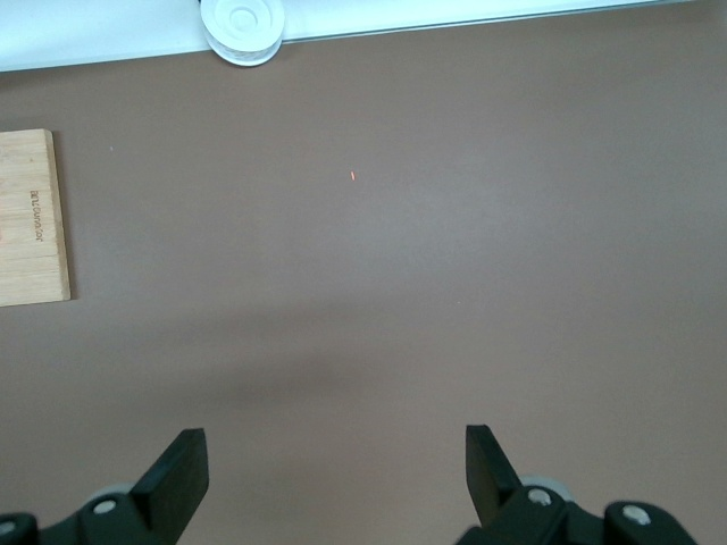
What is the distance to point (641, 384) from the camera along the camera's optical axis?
61.2cm

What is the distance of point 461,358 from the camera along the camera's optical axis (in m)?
0.61

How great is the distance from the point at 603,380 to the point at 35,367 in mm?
801

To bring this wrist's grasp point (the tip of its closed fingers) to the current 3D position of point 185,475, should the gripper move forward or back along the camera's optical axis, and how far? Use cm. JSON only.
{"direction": "back", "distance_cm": 3.3}

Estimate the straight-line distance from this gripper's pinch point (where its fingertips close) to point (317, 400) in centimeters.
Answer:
47.1

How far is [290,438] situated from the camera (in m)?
0.62

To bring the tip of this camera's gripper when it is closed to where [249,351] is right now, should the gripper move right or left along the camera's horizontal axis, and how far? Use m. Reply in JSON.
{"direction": "left", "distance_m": 0.153}

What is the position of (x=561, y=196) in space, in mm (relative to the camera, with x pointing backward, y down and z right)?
(-602, -106, 269)

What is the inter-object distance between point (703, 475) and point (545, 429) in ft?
0.76

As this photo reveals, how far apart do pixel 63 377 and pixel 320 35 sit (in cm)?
59.8

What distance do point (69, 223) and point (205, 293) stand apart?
21.4 centimetres

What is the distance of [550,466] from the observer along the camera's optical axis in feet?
2.02

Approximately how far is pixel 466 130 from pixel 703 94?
327 mm

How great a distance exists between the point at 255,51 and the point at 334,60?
0.350ft

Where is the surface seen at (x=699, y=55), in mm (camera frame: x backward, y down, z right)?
(-592, -298, 452)

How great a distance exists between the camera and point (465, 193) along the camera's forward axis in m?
0.60

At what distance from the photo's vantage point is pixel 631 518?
94mm

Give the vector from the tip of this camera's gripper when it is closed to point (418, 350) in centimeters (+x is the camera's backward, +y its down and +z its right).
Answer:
(-44.9, 4.6, 8.3)

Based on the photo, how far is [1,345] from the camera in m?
0.61

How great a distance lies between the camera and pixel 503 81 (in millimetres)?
597

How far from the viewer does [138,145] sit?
23.81 inches

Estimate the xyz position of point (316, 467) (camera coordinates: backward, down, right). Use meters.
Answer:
(-0.620, 0.274, -0.071)
